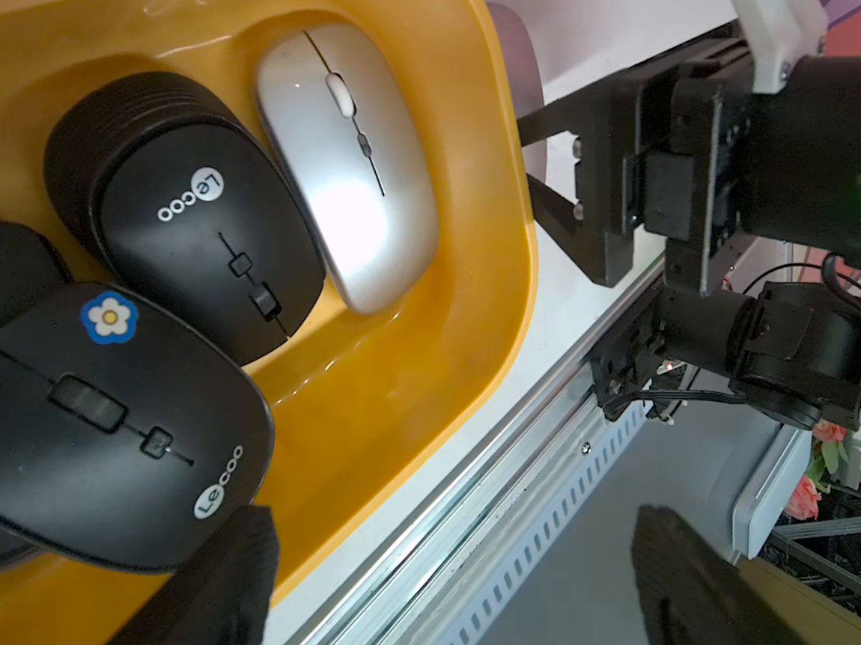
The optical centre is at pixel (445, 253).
**Give three numbers, x, y, z, in centimeters: the position of the blue-and-white flower sticker relative to the camera, with axes x right, y down, z forward.**
-8.9, 1.6, 13.2

